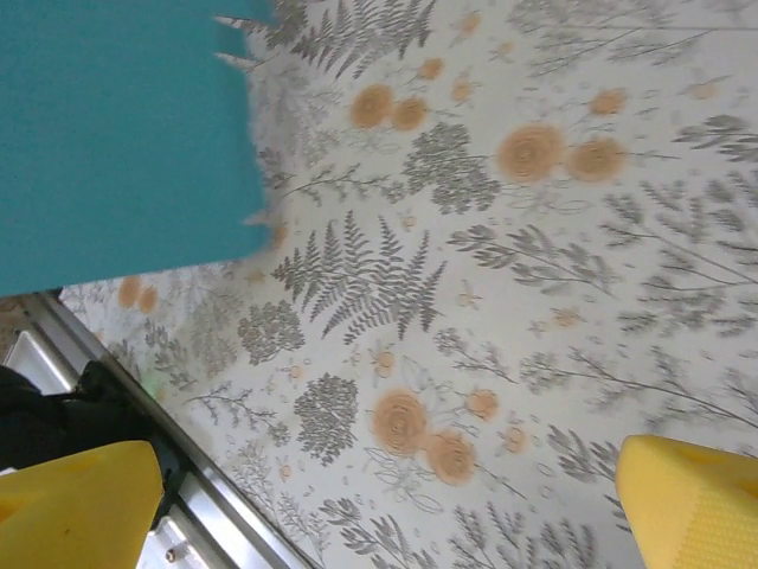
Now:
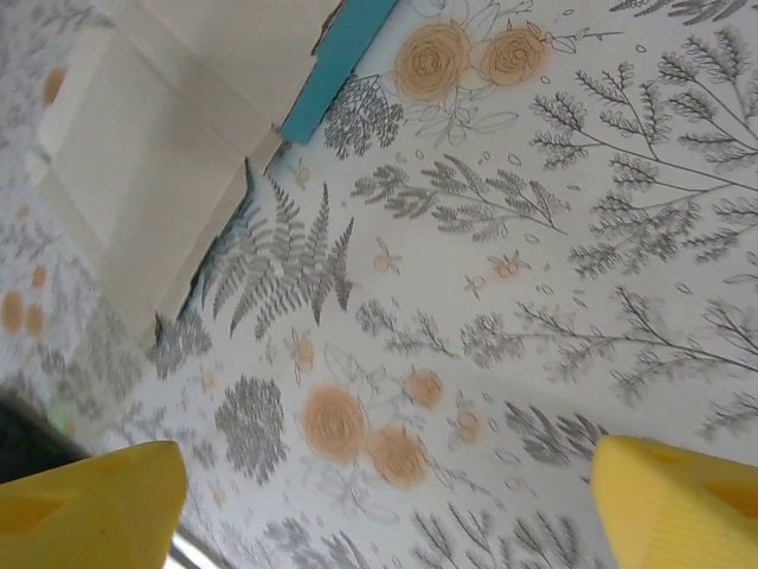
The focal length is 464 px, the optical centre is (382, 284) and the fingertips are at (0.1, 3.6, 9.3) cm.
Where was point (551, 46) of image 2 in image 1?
[624, 159]
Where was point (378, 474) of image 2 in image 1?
[431, 470]
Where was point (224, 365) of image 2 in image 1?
[312, 362]
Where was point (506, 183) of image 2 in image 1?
[575, 254]
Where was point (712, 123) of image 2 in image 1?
[743, 235]
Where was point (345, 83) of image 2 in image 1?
[455, 158]
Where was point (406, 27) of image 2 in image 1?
[512, 126]
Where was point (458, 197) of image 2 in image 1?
[534, 258]
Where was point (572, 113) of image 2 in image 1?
[634, 210]
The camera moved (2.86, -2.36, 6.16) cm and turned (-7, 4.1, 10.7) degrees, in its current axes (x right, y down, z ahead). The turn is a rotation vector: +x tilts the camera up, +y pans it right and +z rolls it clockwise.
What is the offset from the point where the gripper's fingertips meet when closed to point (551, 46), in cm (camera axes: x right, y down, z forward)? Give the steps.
In image 1: (624, 159)
Lens distortion: small
Corrected for the turn = (624, 159) rotated by (7, -4.1, -10.7) degrees = (561, 60)
Shift in y = 60 − 46 = 14 px
Pixels from centre = 60 − 284 = -224 px
Depth = (focal length × move down − pixels from centre × move ahead) ÷ shift = (464 × (-2.36) − (-224) × 6.16) ÷ 14 = (-1095.04 − (-1379.84)) ÷ 14 = 284.8 ÷ 14 = 20.3 cm
Right of the camera = (x − centre x) × depth ÷ focal length = (551 − 382) × 20.3 ÷ 464 = 7.4 cm
Down from the camera = (y − centre y) × depth ÷ focal length = (46 − 284) × 20.3 ÷ 464 = -10.4 cm
Offset = (right, down, depth) − fingertips = (7.4, -10.4, 20.3) − (0.1, 3.6, 9.3) = (7.3, -14.0, 11.0) cm
Between the fingers? no
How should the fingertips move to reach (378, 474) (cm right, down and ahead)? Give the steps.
In image 1: (431, 470)
Lens distortion: small
Corrected for the turn = (431, 470) rotated by (7, -4.1, -10.7) degrees = (423, 398)
Shift in y = 398 − 474 = -76 px
Pixels from centre = 398 − 284 = 114 px
Depth = (focal length × move down − pixels from centre × move ahead) ÷ shift = (464 × (-2.36) − 114 × 6.16) ÷ (-76) = (-1095.04 − 702.24) ÷ (-76) = -1797.28 ÷ (-76) = 23.6 cm
Right of the camera = (x − centre x) × depth ÷ focal length = (378 − 382) × 23.6 ÷ 464 = -0.2 cm
Down from the camera = (y − centre y) × depth ÷ focal length = (474 − 284) × 23.6 ÷ 464 = 9.7 cm
Offset = (right, down, depth) − fingertips = (-0.2, 9.7, 23.6) − (0.1, 3.6, 9.3) = (-0.3, 6.1, 14.3) cm
Between the fingers? no
